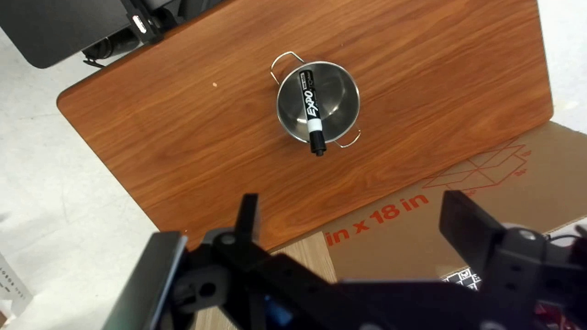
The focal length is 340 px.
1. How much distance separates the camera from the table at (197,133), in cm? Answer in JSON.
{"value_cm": 46.1}
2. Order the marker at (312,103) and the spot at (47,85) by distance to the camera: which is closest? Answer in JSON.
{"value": "marker at (312,103)"}
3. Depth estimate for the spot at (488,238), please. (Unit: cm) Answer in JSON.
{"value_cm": 12.5}
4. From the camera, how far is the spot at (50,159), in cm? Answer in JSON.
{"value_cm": 125.3}
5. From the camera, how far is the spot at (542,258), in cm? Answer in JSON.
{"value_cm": 10.5}
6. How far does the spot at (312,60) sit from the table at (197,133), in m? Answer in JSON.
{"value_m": 0.183}
